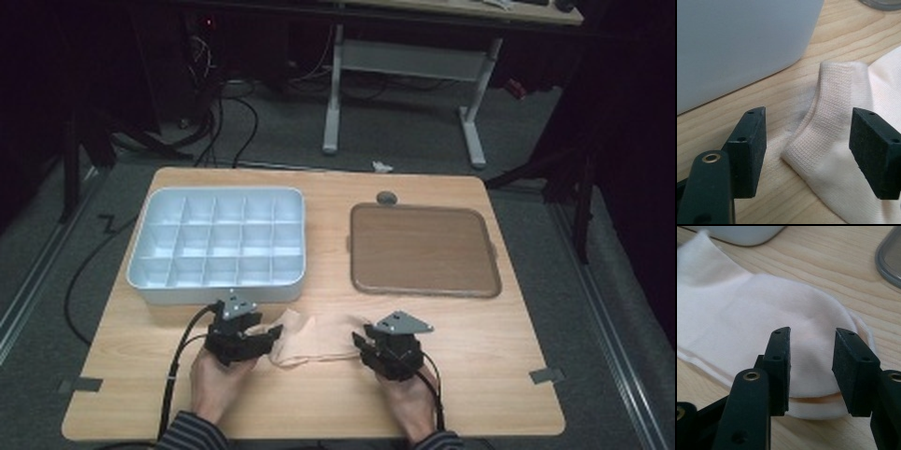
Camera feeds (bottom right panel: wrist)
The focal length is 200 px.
Input: If I'm looking through this camera, how far away is the sock at (738, 315), in millimeters?
Output: 135 millimetres.
Input: Is it the spot at (810, 410) or the spot at (743, 316) that's farther from the camera?
Output: The spot at (743, 316).
Input: how far away is the sock at (738, 315) from the spot at (810, 410)
In millimeters, please.
Output: 75 millimetres.
Input: Is distance camera to the spot at (692, 276) smaller than 400 millimetres? (Y/N)
Output: Y.
Input: What depth would a depth sensor at the camera report for the spot at (754, 283), in millimeters?
Output: 144 millimetres.
Input: Looking at this photo, what's the depth of the spot at (761, 287), in millimeters?
Output: 139 millimetres.
Input: depth of the spot at (780, 250)
In millimeters, please.
Output: 194 millimetres.
